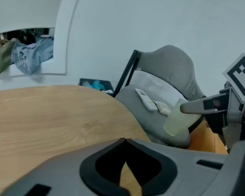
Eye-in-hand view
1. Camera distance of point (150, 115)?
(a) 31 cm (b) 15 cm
a
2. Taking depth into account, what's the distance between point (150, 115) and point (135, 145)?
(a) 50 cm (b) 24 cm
b
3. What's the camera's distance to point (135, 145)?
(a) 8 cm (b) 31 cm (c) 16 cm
a
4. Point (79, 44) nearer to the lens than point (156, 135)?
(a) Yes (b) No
b
